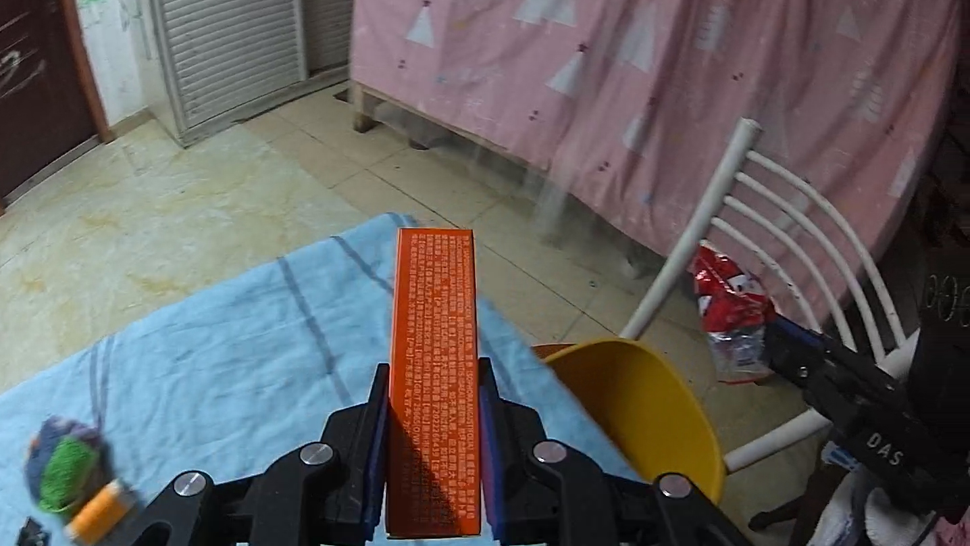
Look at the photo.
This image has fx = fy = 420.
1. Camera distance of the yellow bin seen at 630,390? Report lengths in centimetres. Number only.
42.5
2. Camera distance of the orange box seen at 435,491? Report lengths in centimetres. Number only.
9.1
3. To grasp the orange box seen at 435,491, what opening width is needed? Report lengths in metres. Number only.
0.022
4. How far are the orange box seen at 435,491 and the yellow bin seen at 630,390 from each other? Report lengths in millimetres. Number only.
412
